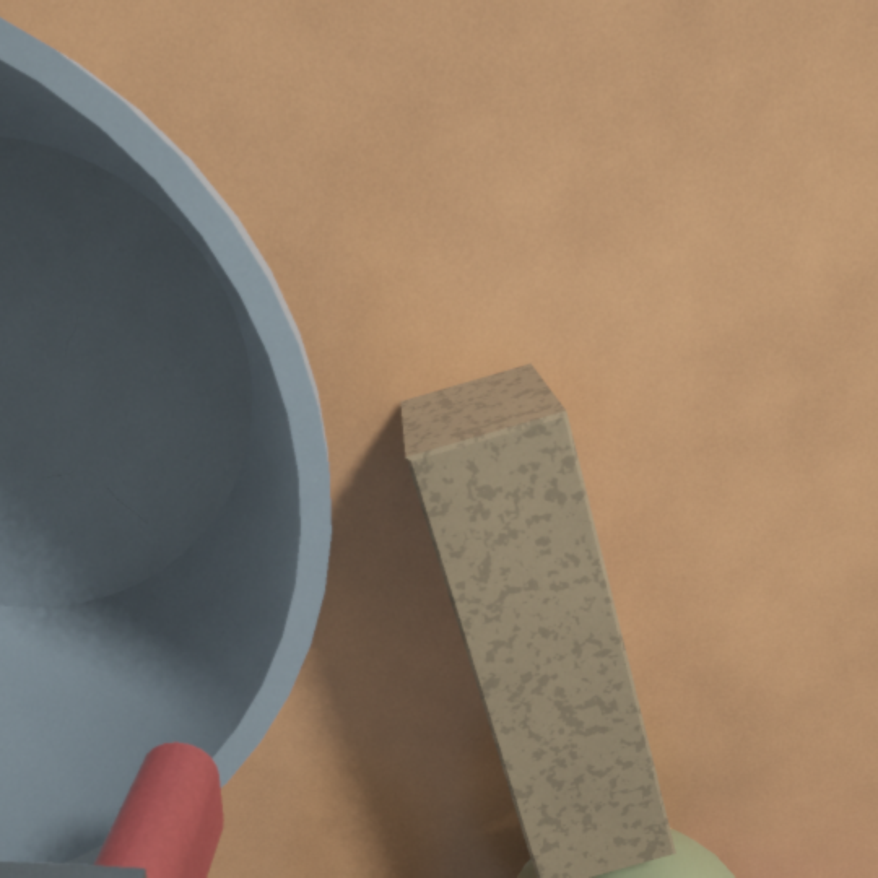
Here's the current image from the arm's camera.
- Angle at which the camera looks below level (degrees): 72 degrees
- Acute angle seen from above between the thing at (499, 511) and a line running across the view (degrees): 74 degrees
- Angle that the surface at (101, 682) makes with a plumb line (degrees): 16 degrees
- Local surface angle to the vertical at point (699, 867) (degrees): 1 degree
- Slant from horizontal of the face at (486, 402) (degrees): 90 degrees
